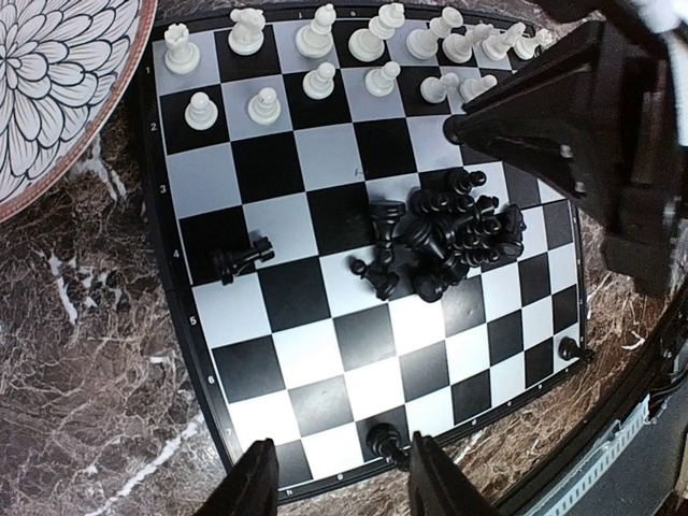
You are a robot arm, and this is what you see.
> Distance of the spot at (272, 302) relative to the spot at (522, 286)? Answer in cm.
approx. 16.0 cm
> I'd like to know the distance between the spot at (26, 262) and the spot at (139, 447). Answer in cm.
approx. 12.5 cm
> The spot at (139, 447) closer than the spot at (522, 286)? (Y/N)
Y
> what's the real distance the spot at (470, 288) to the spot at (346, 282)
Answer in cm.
approx. 7.7 cm
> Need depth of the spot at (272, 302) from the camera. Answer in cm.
approx. 17.8 cm
